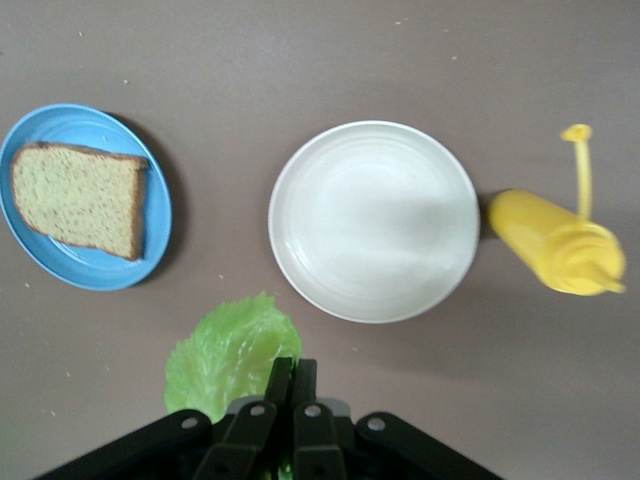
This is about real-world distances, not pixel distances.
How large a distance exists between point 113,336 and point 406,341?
35.9 centimetres

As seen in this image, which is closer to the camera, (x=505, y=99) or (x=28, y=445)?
(x=505, y=99)

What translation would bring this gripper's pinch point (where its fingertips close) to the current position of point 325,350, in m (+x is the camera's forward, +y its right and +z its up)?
(0.281, 0.014, -0.065)

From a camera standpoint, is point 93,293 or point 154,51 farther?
point 93,293

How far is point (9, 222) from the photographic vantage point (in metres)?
0.427

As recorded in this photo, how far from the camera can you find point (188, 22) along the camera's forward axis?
1.204ft

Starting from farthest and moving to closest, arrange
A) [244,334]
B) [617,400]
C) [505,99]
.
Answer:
[617,400]
[505,99]
[244,334]

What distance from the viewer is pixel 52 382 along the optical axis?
51.6 cm

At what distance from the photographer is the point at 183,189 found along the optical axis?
1.362ft

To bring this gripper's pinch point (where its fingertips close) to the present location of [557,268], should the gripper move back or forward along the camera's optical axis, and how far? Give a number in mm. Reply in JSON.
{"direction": "forward", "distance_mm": 71}

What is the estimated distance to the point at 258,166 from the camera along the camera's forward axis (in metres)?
0.396

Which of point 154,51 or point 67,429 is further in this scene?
point 67,429

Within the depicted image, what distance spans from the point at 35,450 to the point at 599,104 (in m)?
0.813

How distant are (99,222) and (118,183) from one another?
49 millimetres

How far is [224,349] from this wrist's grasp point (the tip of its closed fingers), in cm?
3.8

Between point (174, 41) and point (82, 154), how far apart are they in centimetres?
14.7

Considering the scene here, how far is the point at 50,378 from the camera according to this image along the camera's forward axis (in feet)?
1.690

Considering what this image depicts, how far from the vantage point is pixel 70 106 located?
38.5 centimetres

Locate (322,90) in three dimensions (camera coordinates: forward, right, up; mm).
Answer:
(367, 0, 144)

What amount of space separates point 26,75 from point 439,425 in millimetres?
597

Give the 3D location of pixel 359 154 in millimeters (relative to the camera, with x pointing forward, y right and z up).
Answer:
(371, 35, 83)

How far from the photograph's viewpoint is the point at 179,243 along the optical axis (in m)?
0.433

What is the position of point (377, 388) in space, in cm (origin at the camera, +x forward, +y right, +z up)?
(44.9, 6.4, -17.1)

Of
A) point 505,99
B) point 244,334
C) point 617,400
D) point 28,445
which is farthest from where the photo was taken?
point 28,445

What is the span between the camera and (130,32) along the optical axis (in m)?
0.377

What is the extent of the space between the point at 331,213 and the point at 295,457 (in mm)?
313

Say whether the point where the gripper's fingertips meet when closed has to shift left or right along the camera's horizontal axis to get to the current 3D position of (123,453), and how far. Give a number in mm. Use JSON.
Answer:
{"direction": "left", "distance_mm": 40}
